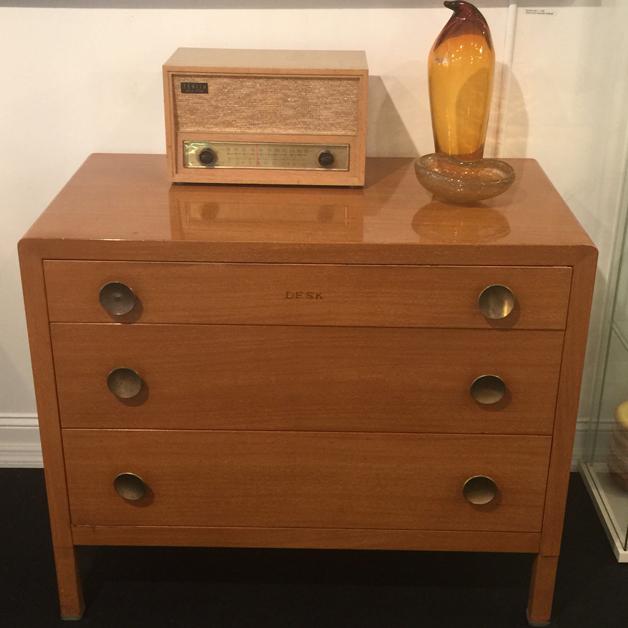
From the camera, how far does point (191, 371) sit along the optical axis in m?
1.42

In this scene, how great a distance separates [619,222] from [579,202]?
10 centimetres

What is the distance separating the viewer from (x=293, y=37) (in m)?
1.68

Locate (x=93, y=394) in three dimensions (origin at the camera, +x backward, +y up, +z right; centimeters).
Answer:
(-144, -14, -38)

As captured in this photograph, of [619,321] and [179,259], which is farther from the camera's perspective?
[619,321]

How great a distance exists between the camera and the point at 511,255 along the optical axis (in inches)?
51.8

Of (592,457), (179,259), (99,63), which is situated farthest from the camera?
(592,457)

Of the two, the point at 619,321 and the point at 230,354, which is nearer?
the point at 230,354

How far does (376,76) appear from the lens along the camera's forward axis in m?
1.71

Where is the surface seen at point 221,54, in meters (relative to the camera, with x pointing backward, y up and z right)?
(-1.56, 0.48, -0.17)

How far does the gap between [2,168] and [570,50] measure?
121cm

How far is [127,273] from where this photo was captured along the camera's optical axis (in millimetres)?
1341

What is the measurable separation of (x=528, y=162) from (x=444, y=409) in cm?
58

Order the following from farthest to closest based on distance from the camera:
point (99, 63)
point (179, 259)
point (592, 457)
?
point (592, 457) > point (99, 63) > point (179, 259)

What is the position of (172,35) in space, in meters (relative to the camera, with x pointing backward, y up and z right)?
(-1.68, 0.56, -0.29)

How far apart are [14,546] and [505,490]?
1055 millimetres

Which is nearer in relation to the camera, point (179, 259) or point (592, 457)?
point (179, 259)

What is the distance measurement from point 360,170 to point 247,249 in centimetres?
32

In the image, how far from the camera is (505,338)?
139 cm

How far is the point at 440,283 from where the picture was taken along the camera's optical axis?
1.34 metres

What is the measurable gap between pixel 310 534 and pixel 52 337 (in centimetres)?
59

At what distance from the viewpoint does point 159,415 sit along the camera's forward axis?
1.46 metres

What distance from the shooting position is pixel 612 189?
5.97ft
